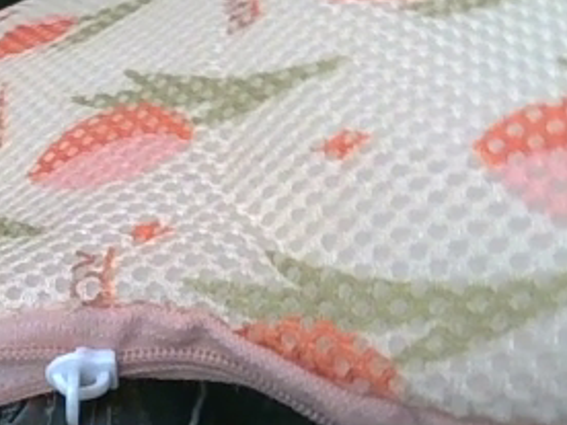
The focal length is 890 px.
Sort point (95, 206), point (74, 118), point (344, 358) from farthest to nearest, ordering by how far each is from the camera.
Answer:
point (74, 118) → point (95, 206) → point (344, 358)

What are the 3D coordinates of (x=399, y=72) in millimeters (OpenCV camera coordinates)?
(17, -22, 149)

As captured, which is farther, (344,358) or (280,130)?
(280,130)

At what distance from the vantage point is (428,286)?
0.122 meters

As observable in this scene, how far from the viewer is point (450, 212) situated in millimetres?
128

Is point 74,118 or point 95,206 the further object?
point 74,118

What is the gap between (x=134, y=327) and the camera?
0.121 meters

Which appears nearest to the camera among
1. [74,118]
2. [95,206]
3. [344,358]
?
[344,358]

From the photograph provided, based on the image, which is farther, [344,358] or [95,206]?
[95,206]

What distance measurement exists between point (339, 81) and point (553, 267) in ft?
0.161

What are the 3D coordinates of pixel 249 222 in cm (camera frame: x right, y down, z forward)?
(-0.5, 0.2, 13.4)

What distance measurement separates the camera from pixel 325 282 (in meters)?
0.126

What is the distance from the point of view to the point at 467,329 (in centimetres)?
11.8

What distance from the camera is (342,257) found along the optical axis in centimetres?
12.8

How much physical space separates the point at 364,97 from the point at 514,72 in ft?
0.072

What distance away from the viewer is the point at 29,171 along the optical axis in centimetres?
15.2

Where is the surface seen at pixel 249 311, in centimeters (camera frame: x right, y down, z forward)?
(-0.5, 1.4, 12.3)

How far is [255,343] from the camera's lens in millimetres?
120

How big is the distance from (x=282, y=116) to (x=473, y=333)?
0.164ft

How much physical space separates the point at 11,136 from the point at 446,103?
0.078m

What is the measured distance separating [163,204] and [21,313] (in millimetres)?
28

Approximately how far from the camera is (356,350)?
0.391ft
